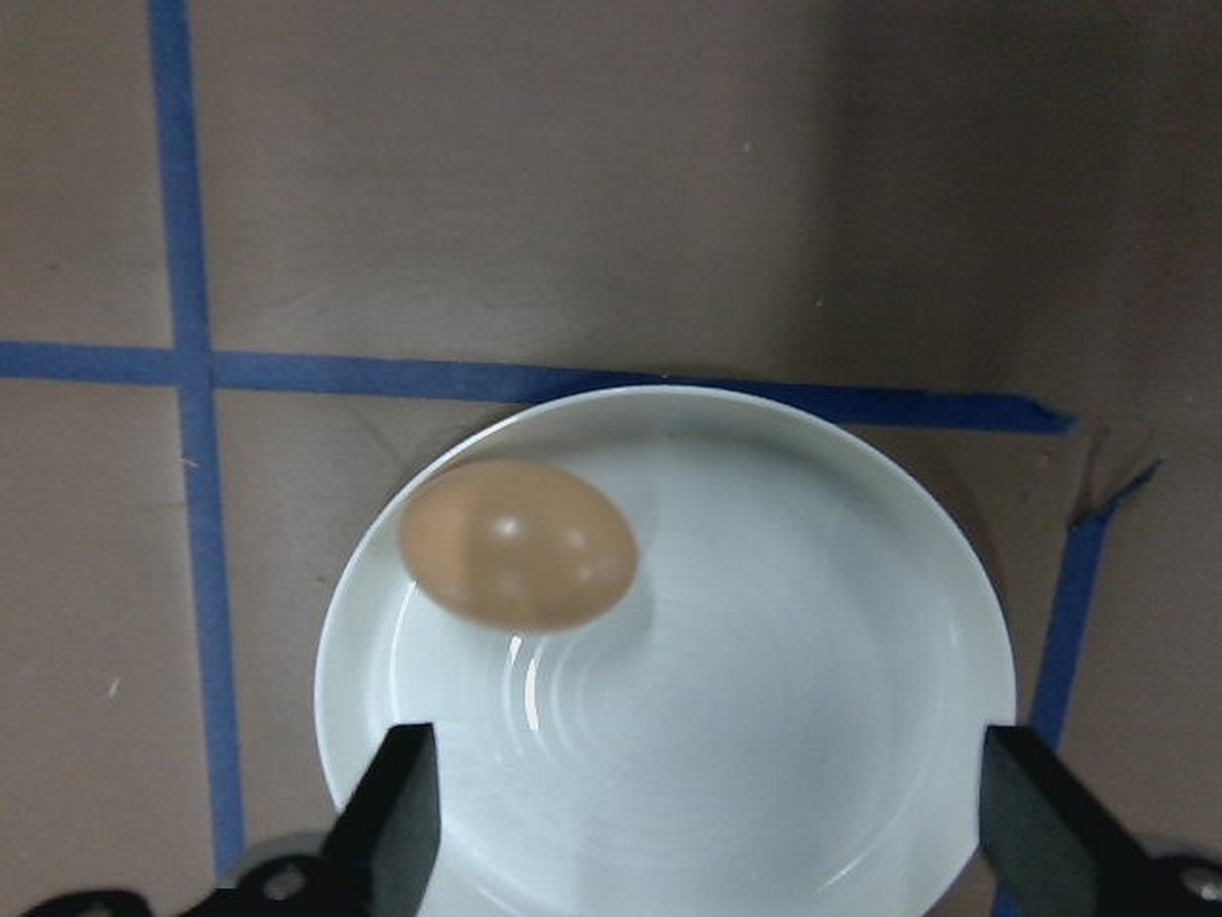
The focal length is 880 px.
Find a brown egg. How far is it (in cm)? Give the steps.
Position in the image: (516, 543)
Endpoints: (400, 531), (637, 561)
Size in the image = √((637 − 400)² + (561 − 531)²) = 239 px
Real size ≈ 5.8 cm
Distance from the camera = focal length × real size ÷ size in the image = 880 × 5.8 ÷ 239 = 21.4 cm
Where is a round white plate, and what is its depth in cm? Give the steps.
Position in the image: (785, 725)
Endpoints: (319, 651), (1009, 651)
Size in the image = 1009 − 319 = 690 px
Real size ≈ 17.7 cm
Distance from the camera = focal length × real size ÷ size in the image = 880 × 17.7 ÷ 690 = 22.6 cm
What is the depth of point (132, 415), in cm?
23.5
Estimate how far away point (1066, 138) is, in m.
0.21
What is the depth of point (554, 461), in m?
0.22
